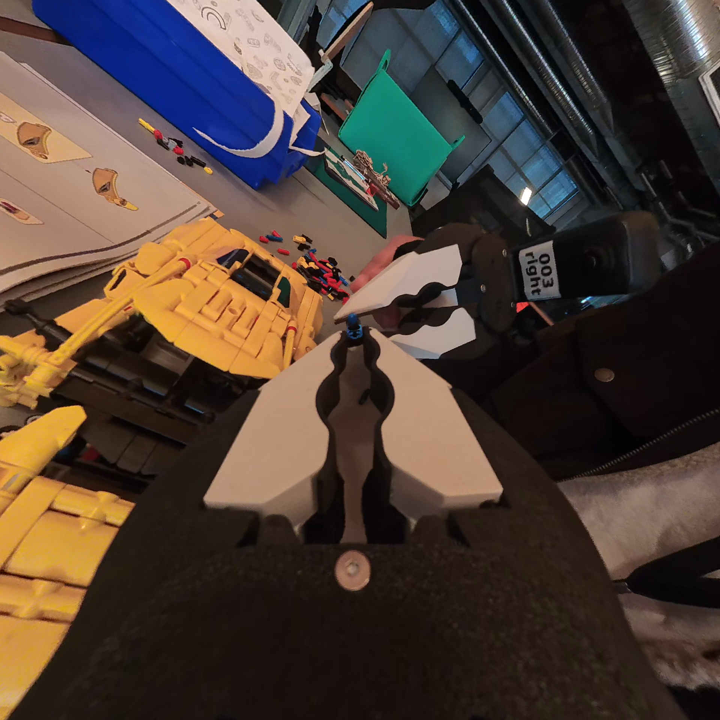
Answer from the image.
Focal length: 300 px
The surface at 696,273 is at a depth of 10.3 in.
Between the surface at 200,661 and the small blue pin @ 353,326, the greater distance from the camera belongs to the small blue pin @ 353,326.
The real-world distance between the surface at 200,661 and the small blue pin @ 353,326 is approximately 4.4 in.
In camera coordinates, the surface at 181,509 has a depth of 2.4 in.
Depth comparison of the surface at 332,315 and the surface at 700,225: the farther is the surface at 700,225.
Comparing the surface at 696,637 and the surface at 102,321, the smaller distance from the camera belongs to the surface at 102,321.
